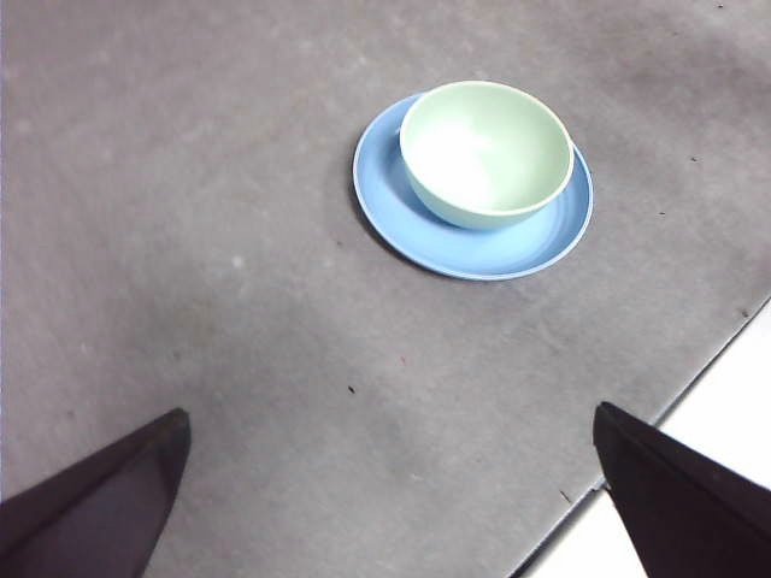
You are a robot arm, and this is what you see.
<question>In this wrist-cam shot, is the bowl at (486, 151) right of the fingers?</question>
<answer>Yes.</answer>
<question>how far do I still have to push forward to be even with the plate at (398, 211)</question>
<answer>34.4 centimetres.</answer>
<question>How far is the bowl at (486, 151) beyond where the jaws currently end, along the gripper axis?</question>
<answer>40.3 centimetres.</answer>
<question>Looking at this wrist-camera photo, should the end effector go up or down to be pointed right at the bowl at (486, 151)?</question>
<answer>Up.</answer>
